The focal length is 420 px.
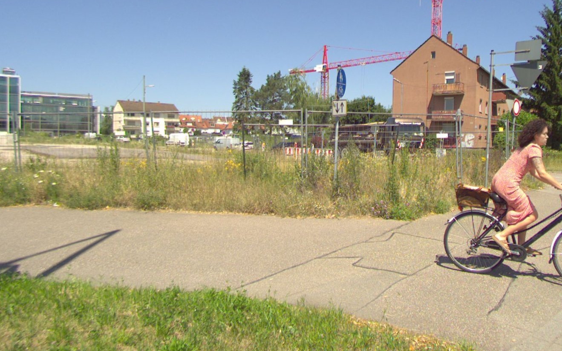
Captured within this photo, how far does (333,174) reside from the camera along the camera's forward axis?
9529mm

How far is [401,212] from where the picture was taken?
298 inches

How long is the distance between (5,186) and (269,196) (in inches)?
221

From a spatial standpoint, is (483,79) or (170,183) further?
(483,79)

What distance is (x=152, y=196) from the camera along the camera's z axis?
27.5 ft

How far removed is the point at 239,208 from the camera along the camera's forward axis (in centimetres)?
810

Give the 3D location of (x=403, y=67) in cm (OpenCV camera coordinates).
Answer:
(1422, -1207, 4768)

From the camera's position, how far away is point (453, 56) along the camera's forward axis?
146 feet

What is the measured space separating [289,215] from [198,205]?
182 cm

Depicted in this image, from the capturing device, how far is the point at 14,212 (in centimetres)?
823

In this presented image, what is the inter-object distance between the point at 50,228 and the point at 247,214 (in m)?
3.18

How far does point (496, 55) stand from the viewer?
10.1 metres

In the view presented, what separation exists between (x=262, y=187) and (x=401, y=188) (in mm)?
2721

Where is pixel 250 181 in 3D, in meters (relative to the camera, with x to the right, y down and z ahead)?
(-0.63, 0.11, 8.98)

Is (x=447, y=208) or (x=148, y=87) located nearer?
(x=447, y=208)

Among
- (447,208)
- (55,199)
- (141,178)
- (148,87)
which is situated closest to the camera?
(447,208)

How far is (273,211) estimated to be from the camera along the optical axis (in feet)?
25.9

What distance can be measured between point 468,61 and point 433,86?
172 inches

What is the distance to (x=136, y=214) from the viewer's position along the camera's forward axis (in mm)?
7989

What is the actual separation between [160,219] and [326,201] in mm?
3057

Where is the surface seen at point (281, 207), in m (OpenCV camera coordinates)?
(0.01, 0.57, 7.97)

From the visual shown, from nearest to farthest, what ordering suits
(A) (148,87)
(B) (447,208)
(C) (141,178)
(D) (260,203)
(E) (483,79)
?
(B) (447,208), (D) (260,203), (C) (141,178), (E) (483,79), (A) (148,87)

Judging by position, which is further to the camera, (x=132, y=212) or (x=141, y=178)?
(x=141, y=178)
